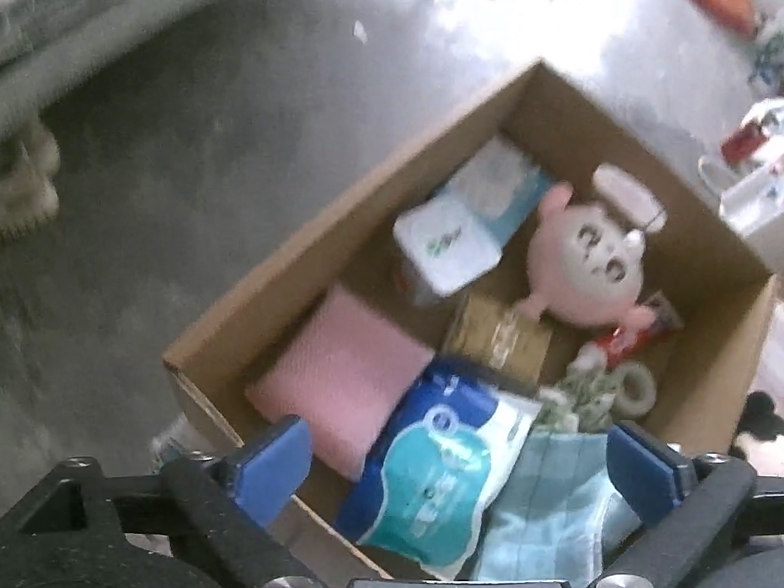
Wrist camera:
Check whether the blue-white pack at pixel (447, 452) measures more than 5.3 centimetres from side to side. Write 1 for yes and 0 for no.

1

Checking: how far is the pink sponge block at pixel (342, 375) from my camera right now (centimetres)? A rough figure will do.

34

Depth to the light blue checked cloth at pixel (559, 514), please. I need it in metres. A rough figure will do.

0.35

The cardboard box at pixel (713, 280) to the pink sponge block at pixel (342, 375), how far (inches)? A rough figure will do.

13

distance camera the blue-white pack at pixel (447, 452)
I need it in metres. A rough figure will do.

0.32

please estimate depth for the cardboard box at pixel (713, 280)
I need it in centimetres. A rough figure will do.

46

